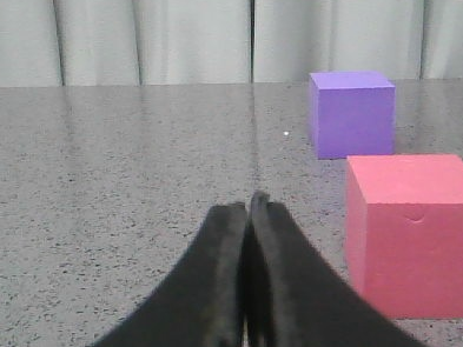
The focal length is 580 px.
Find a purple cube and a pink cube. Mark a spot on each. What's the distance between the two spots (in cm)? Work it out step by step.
Purple cube: at (351, 101), depth ≈ 46.1 cm
Pink cube: at (422, 239), depth ≈ 26.5 cm
Gap in the image plane ≈ 6.5 cm
Depth gap = 46.1 − 26.5 = 19.6 cm
Total distance = √(gap in the image plane² + depth gap²) = √(6.5² + 19.6²) = 20.6 cm
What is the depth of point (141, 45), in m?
0.728
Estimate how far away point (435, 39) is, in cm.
72.0
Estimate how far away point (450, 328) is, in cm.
26.7
